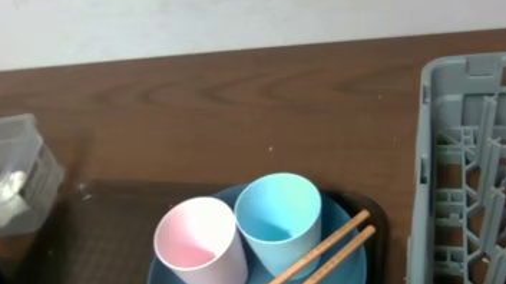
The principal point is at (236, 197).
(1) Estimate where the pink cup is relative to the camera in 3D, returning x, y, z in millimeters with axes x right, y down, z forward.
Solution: -37, 42, 456
